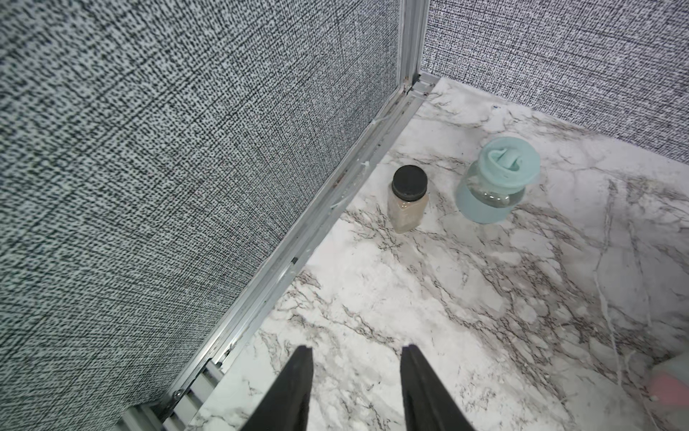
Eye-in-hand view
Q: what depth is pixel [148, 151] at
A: 211 mm or so.
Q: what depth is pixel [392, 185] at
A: 288 mm or so.
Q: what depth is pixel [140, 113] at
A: 196 mm or so.
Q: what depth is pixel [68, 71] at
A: 156 mm or so.
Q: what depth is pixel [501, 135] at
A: 417 mm or so.
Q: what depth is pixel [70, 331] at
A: 222 mm or so.
